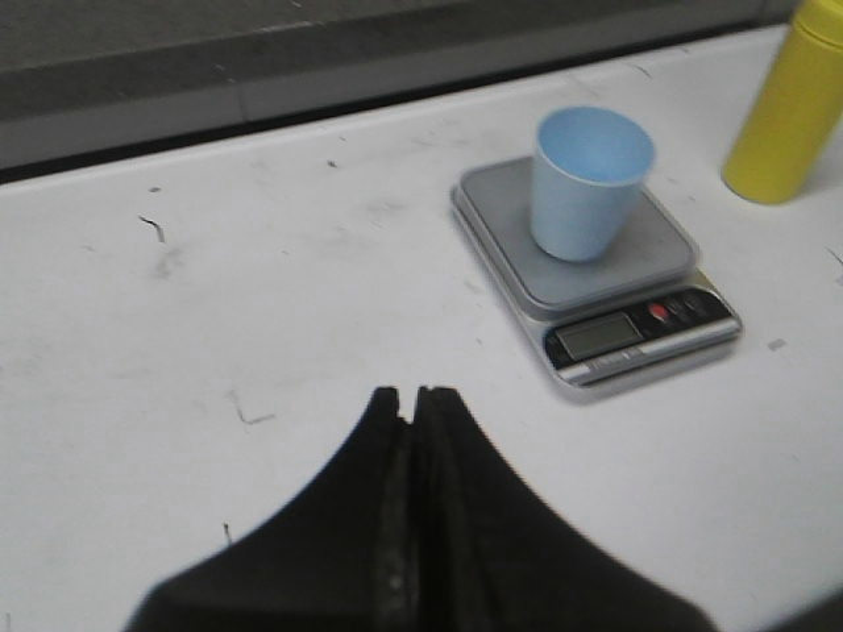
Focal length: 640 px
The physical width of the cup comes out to 7.0 centimetres.
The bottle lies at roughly 49.3 centimetres from the camera.
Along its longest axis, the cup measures 10.3 centimetres.
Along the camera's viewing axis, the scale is 44.4 centimetres out.
